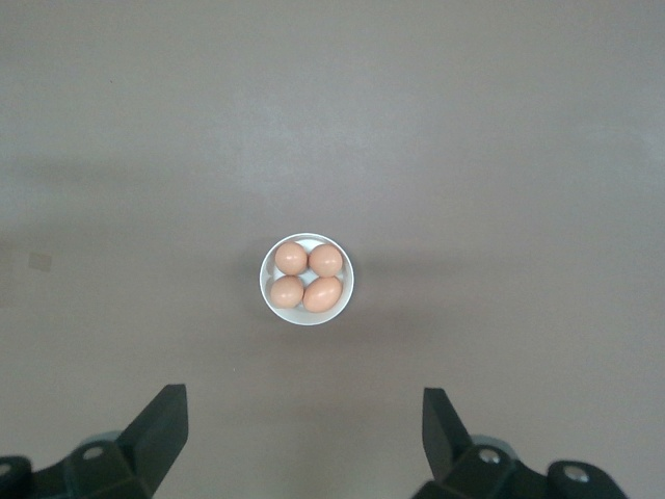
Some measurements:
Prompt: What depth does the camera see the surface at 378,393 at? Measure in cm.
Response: 58.1 centimetres.

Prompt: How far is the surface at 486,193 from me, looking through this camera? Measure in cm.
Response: Looks like 54.3 centimetres.

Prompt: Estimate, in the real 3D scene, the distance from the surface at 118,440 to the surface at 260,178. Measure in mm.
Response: Somewhere around 447 millimetres.

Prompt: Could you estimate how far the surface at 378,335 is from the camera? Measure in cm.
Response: Looks like 56.8 centimetres.

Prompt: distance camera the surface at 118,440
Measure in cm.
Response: The depth is 11.5 centimetres.

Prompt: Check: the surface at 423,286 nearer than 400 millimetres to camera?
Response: No

